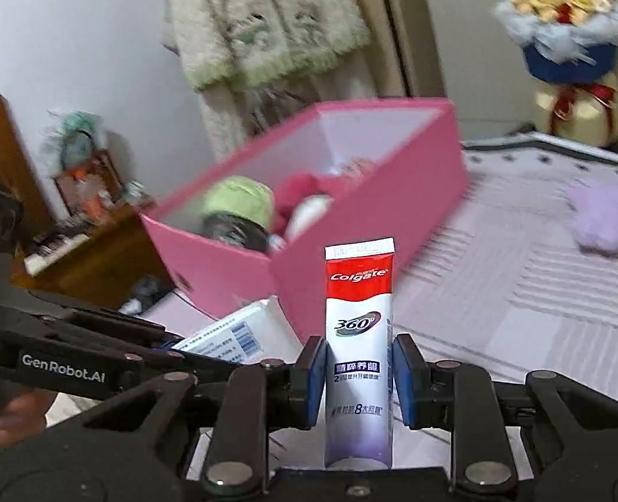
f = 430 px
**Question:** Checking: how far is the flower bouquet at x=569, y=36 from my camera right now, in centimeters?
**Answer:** 58.4cm

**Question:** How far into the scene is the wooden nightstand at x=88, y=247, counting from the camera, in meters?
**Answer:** 1.200m

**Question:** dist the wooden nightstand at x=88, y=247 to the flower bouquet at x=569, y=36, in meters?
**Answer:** 1.313m

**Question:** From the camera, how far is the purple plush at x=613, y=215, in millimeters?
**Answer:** 313mm

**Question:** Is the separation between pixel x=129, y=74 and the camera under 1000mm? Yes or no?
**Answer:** no

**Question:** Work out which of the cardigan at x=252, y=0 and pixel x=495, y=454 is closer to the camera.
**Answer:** pixel x=495, y=454

